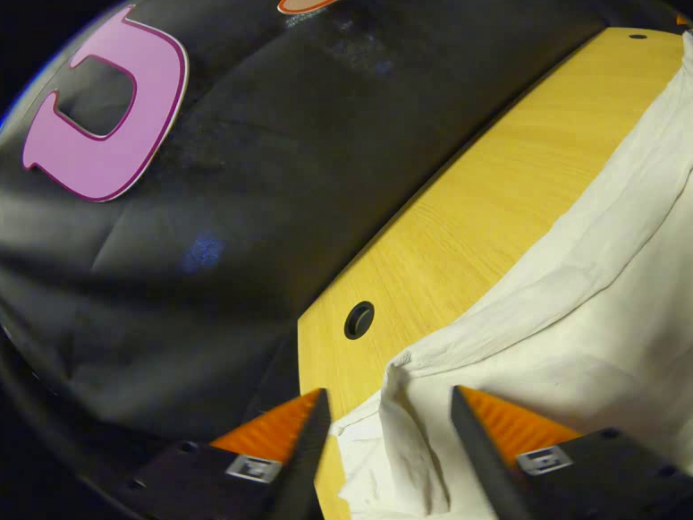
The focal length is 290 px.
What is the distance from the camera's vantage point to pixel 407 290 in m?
0.290

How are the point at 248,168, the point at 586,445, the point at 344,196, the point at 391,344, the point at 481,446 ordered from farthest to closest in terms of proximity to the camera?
the point at 344,196 → the point at 248,168 → the point at 391,344 → the point at 481,446 → the point at 586,445

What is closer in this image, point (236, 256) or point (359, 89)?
point (359, 89)

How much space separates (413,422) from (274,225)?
0.298 meters

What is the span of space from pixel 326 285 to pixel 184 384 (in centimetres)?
32.6

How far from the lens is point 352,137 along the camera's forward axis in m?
0.324

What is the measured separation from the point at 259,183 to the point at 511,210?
0.281 m

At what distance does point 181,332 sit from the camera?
1.229 feet

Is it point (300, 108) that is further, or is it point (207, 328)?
point (207, 328)

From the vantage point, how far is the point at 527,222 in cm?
21.1

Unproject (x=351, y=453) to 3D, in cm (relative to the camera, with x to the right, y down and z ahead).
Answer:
(-0.3, 19.1, 19.7)

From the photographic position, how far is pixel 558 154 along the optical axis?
0.704 feet

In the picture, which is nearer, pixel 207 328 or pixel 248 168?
pixel 248 168

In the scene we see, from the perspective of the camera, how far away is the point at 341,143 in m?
0.325

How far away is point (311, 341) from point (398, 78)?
0.414 m

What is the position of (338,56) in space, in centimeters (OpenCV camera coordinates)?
(-2.2, -27.4, 25.9)

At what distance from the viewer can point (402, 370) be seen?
8.00 inches

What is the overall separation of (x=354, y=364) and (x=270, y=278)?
0.618 feet

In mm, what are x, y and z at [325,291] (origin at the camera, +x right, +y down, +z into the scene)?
(-34, 55, 440)

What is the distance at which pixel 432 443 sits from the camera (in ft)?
0.476

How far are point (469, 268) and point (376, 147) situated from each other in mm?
212

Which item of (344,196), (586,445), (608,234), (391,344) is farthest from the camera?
(344,196)

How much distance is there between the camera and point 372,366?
0.263 metres
